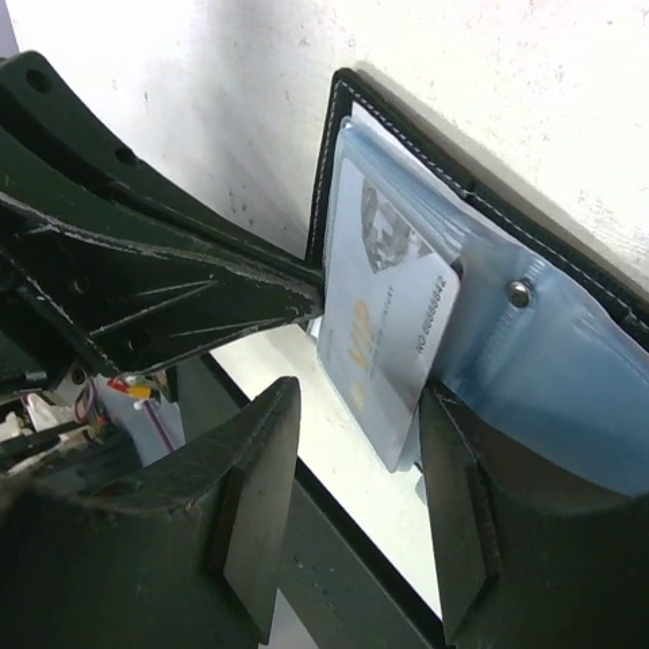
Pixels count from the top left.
Operator: Which way should the gripper drift, right or left, to bump into the card holder located at <595, 345>?
Robot: Right
Operator: Turn this picture through a full turn: is the card holder located at <595, 345> then on the left or right of it?
Robot: Right
